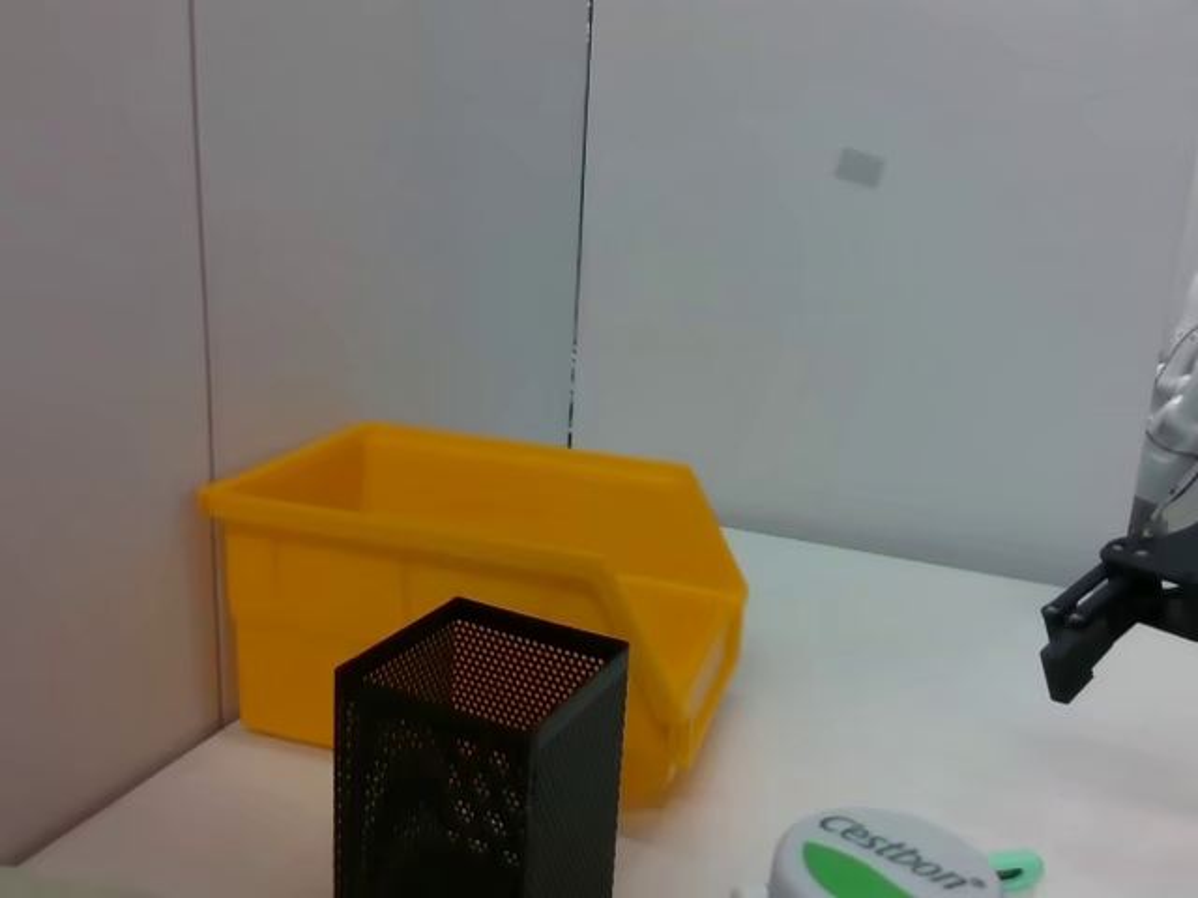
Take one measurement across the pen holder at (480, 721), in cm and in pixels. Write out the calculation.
Real size: about 9.5 cm
Edges: (336, 748), (620, 748)
Size in the image = 620 - 336 = 284 px
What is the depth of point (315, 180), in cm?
55.1
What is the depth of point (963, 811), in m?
0.50
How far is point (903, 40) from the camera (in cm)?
75.0
